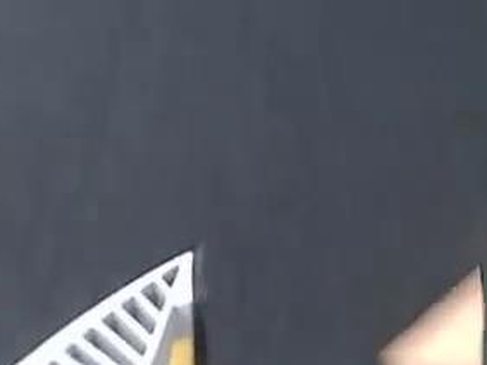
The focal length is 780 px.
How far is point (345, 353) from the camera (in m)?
0.28
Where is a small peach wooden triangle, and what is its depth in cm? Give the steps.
Pixel: (432, 358)
Opposite edges: (400, 334), (482, 334)
Size in pixels = 482 - 400 = 82 px
True size ≈ 3.0 cm
Distance = focal length * true size / size in pixels = 780 * 3.0 / 82 = 28.5 cm
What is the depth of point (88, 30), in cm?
32.8
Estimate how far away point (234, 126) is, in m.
0.31
